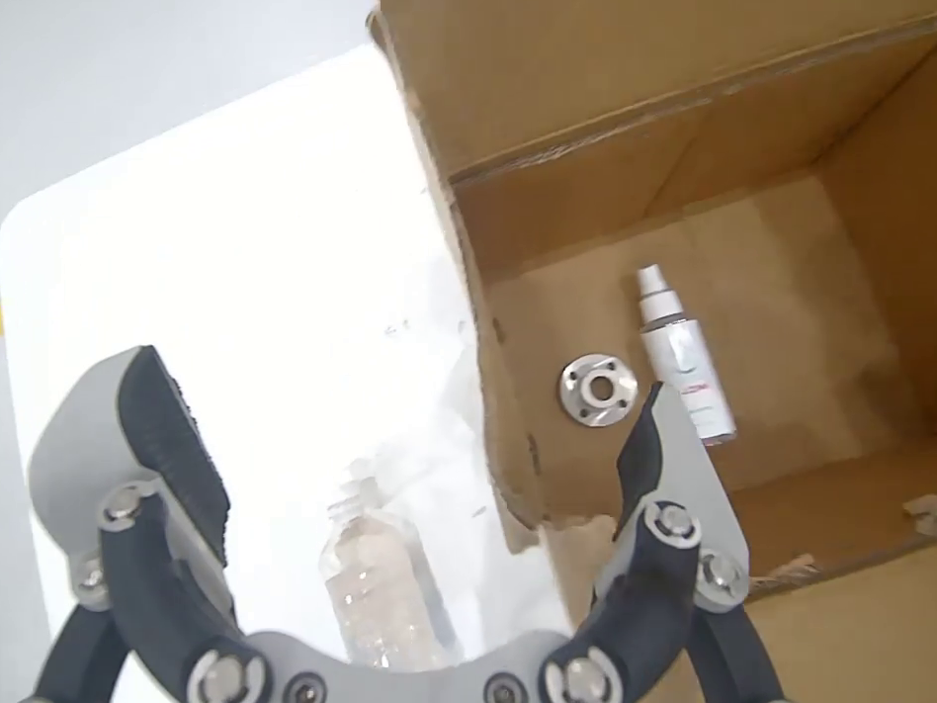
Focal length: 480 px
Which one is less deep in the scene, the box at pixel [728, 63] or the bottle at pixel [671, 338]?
box

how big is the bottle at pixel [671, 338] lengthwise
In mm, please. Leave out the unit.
142

